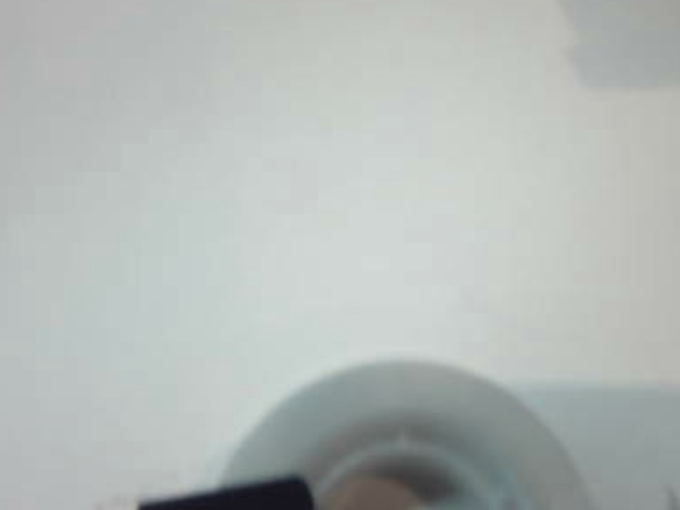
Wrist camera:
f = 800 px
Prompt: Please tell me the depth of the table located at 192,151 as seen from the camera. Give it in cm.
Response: 14.5

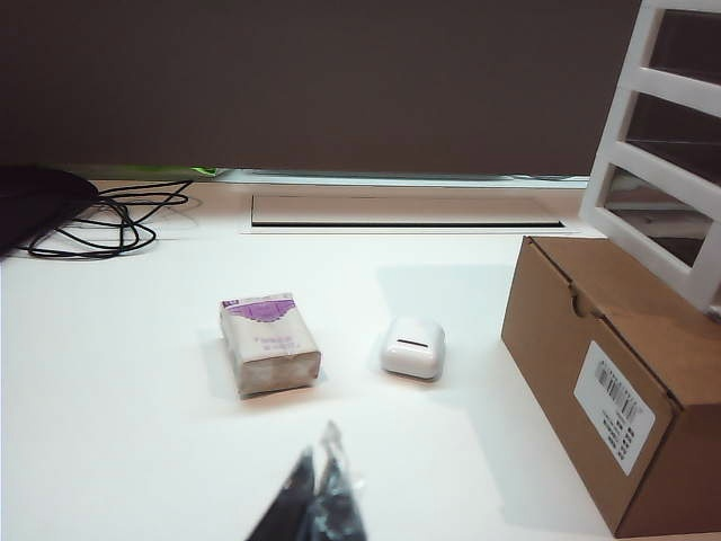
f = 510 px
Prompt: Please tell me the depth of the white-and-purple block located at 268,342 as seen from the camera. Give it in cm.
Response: 33.5

